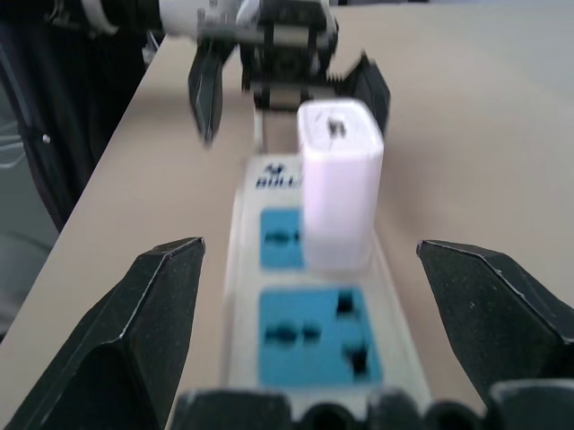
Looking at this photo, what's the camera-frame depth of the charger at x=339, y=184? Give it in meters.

0.106

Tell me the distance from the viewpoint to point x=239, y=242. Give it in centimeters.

13.7

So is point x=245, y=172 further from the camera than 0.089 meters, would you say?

Yes.

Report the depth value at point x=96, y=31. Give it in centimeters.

25.5

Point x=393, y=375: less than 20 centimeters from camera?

Yes.

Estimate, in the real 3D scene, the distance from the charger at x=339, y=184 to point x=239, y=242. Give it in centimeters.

5.0

